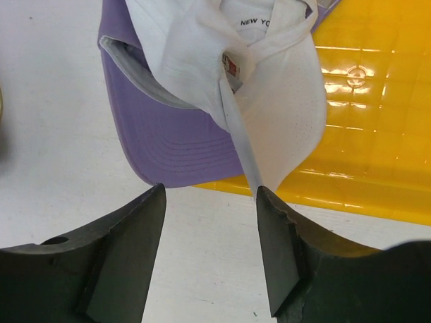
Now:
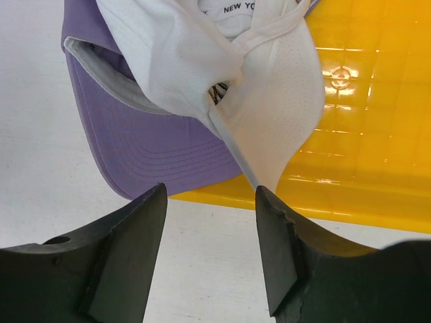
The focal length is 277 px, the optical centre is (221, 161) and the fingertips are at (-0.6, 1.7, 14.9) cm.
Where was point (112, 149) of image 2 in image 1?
[137, 138]
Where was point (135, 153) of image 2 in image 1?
[159, 143]
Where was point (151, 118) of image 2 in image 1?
[174, 112]
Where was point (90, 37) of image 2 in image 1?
[122, 36]
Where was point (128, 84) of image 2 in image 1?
[153, 79]
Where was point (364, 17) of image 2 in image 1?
[381, 19]
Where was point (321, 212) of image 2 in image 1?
[333, 203]
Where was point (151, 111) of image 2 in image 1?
[174, 105]
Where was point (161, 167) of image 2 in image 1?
[182, 158]
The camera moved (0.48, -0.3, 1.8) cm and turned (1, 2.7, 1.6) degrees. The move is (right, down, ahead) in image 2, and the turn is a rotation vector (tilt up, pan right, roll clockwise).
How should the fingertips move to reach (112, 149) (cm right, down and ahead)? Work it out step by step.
Same point in image 1: (137, 138)
Lens distortion: too large to triangulate
Estimated depth ≈ 19.8 cm
Right of the camera = (x − centre x) × depth ÷ focal length = (112 − 221) × 19.8 ÷ 277 = -7.8 cm
Down from the camera = (y − centre y) × depth ÷ focal length = (149 − 161) × 19.8 ÷ 277 = -0.9 cm
Offset = (right, down, depth) − fingertips = (-7.8, -0.9, 19.8) − (-0.6, 1.7, 14.9) = (-7.2, -2.6, 4.9) cm
Between the fingers? no
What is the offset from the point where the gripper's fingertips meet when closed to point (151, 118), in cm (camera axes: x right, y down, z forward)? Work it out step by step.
Same point in image 1: (174, 112)
Lens distortion: small
Without the rotation = (174, 112) rotated by (-1, -2.7, -1.6) degrees = (159, 118)
Shift in x = 159 − 151 = 8 px, too small to triangulate
Estimated depth ≈ 22.9 cm
Right of the camera = (x − centre x) × depth ÷ focal length = (151 − 221) × 22.9 ÷ 277 = -5.8 cm
Down from the camera = (y − centre y) × depth ÷ focal length = (118 − 161) × 22.9 ÷ 277 = -3.6 cm
Offset = (right, down, depth) − fingertips = (-5.8, -3.6, 22.9) − (-0.6, 1.7, 14.9) = (-5.2, -5.3, 8.0) cm
Between the fingers? no
